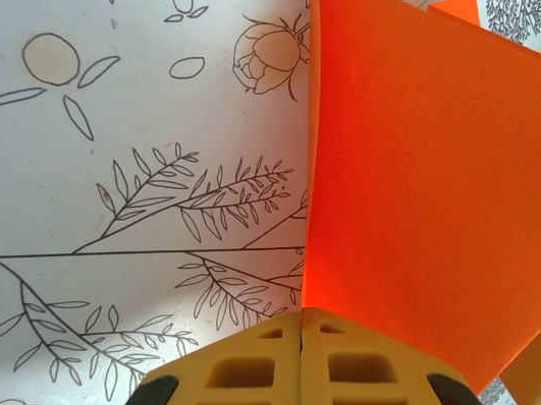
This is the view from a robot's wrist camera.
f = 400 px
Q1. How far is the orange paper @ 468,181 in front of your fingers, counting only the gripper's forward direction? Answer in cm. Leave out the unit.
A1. 1.8

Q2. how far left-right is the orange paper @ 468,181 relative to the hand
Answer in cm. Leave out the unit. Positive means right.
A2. +4.0

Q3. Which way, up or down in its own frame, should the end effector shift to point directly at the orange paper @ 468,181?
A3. up

